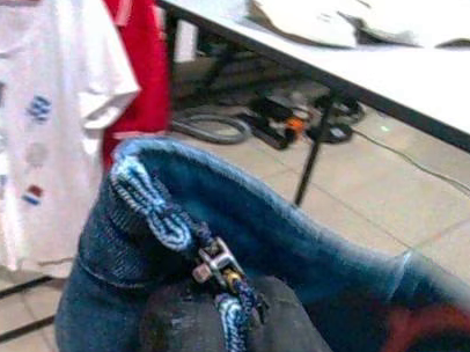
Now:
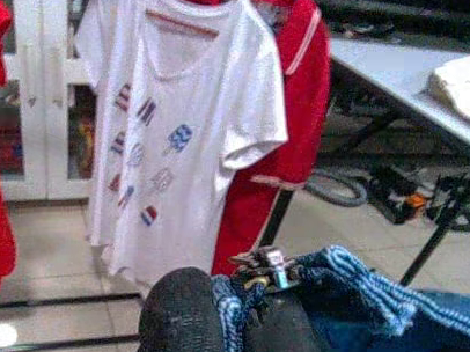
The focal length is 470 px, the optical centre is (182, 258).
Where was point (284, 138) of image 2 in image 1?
[134, 88]
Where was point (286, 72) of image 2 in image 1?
[118, 23]
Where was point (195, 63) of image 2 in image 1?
[28, 31]
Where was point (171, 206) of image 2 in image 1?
[53, 179]
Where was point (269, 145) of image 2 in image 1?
[122, 98]
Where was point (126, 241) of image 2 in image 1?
[17, 230]
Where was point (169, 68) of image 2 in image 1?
[6, 42]
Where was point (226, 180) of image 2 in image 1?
[94, 141]
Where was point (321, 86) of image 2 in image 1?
[153, 30]
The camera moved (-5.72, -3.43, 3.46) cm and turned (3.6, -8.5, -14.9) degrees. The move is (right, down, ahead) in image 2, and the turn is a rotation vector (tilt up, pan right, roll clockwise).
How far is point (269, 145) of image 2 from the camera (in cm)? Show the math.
In image 1: (122, 98)
Lens distortion: small
Without the rotation = (122, 98) rotated by (-3.6, 8.5, 14.9) degrees = (230, 129)
Parallax in x = 230 − 269 = -39 px
Pixels from centre = 230 − 182 = 48 px
Depth = (focal length × move right − pixels from centre × move ahead) ÷ parallax = (470 × (-5.72) − 48 × 3.46) ÷ (-39) = (-2688.4 − 166.08) ÷ (-39) = -2854.48 ÷ (-39) = 73.2 cm
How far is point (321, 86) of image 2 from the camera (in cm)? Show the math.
In image 1: (153, 30)
Lens distortion: small
Without the rotation = (153, 30) rotated by (-3.6, 8.5, 14.9) degrees = (277, 72)
Parallax in x = 277 − 321 = -44 px
Pixels from centre = 277 − 182 = 95 px
Depth = (focal length × move right − pixels from centre × move ahead) ÷ parallax = (470 × (-5.72) − 95 × 3.46) ÷ (-44) = (-2688.4 − 328.7) ÷ (-44) = -3017.1 ÷ (-44) = 68.6 cm
